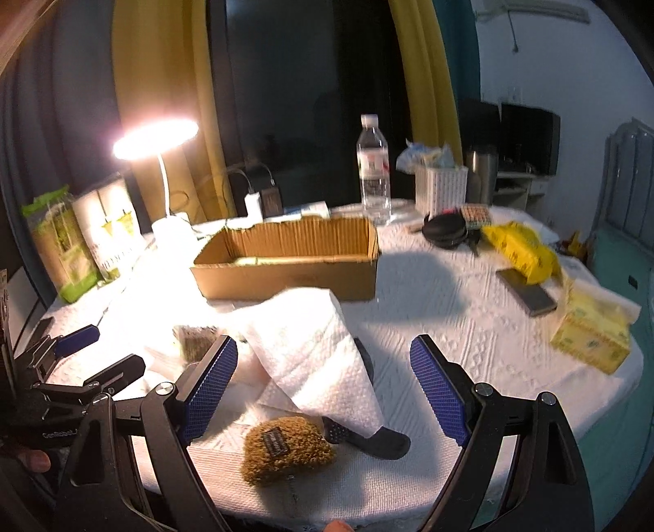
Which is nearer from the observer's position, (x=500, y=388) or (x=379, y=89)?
(x=500, y=388)

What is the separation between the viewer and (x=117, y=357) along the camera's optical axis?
0.842 ft

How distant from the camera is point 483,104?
1117 millimetres

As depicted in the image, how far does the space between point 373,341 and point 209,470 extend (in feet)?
0.72

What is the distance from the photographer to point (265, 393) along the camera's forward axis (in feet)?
0.67

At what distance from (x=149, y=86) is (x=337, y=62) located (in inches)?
27.48

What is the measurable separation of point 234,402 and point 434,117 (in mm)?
1121

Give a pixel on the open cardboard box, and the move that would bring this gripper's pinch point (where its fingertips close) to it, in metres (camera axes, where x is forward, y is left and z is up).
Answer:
(286, 270), offset (0.172, 0.046, 0.033)

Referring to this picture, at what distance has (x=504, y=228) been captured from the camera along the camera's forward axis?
1.153 ft

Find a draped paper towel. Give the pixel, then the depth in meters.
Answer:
(314, 347), 0.227 meters

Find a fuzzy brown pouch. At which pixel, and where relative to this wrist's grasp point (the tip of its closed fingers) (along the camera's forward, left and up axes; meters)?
(286,448), offset (0.021, 0.028, -0.097)

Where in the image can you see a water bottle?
[373, 172]

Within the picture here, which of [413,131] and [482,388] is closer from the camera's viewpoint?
[482,388]

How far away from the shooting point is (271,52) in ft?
2.18

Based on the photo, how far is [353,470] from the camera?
153 millimetres

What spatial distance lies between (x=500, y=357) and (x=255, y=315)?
27.6 cm

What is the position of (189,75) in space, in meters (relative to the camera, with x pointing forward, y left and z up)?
(0.474, 0.370, 0.531)

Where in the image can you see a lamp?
(164, 179)

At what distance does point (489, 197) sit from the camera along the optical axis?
19.19 inches

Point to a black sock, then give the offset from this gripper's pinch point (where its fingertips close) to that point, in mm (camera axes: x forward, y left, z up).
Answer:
(367, 440), offset (35, -34, -100)

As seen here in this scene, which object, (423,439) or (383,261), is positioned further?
(383,261)

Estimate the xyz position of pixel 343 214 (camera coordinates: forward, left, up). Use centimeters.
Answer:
(58.1, -4.7, 12.3)

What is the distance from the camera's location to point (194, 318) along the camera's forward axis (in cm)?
32.8
